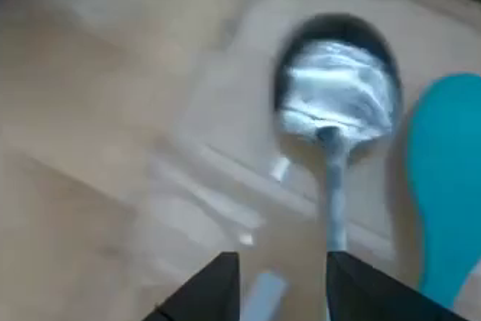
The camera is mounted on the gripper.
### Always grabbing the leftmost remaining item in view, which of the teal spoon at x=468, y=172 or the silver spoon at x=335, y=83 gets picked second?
the teal spoon

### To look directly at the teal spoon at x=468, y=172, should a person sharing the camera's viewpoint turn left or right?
right

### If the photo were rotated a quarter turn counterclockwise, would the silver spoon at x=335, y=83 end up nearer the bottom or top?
top

